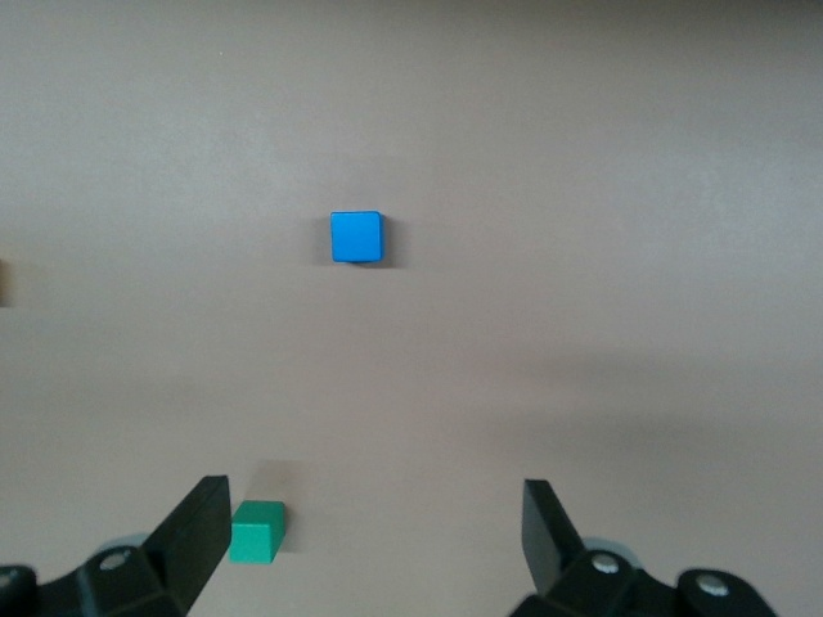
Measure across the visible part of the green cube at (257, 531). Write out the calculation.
Real span ≈ 6.8 cm
Opposite edges: (254, 563), (261, 500)
Span in pixels = √((261 - 254)² + (563 - 500)²) = 63 px
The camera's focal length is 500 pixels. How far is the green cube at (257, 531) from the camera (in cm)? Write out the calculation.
Distance = focal length · real span / span in pixels = 500 · 6.8 / 63 = 54.0 cm
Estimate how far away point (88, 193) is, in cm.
54.3
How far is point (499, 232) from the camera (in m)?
0.539
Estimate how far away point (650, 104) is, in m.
0.517
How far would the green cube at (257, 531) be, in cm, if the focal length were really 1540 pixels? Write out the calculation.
Distance = focal length · real span / span in pixels = 1540 · 6.8 / 63 = 166.2 cm
